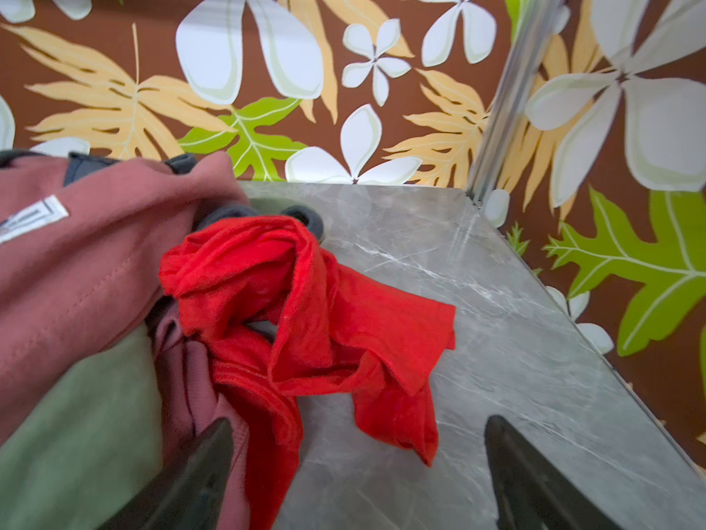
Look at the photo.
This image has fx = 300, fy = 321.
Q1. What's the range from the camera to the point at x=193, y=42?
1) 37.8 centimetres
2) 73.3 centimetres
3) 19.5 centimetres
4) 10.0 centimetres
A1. 1

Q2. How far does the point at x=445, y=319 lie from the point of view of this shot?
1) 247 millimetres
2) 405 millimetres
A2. 1

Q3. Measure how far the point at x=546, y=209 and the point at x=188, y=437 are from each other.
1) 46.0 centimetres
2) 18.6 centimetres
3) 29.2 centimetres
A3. 1

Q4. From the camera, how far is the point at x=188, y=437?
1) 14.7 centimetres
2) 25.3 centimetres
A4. 1

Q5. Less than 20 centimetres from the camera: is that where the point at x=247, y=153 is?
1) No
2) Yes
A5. 1

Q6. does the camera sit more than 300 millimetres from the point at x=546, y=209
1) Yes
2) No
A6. 1

